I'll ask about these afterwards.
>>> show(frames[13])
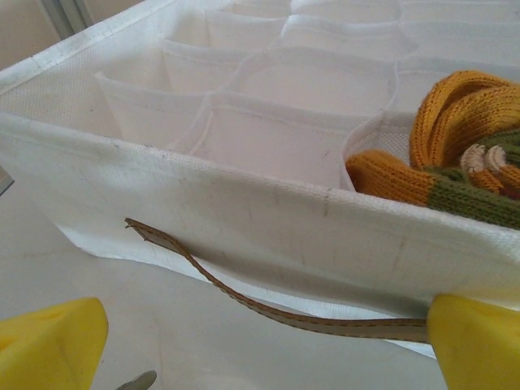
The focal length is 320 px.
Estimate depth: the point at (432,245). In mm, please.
About 76 millimeters.

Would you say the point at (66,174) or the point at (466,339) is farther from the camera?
The point at (66,174).

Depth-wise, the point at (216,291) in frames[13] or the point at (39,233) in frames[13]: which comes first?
The point at (216,291) in frames[13].

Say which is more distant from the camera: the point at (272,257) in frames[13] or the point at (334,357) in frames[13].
The point at (334,357) in frames[13].

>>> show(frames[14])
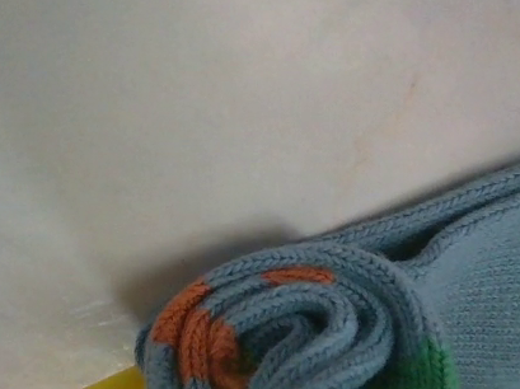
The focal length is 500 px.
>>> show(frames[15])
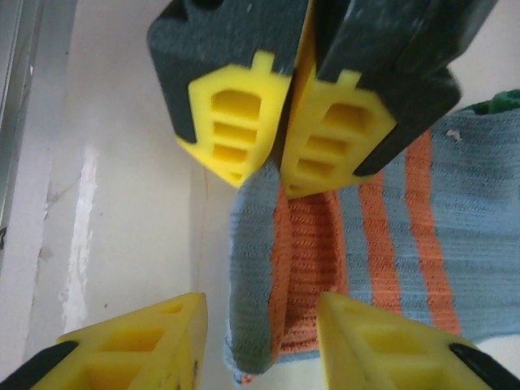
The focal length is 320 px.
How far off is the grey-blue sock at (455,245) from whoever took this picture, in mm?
About 132 millimeters.

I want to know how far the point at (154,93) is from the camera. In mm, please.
About 126 millimeters.

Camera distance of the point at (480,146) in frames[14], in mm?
About 72 millimeters.

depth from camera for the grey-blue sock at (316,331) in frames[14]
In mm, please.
About 71 millimeters.

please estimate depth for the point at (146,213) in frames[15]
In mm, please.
About 117 millimeters.

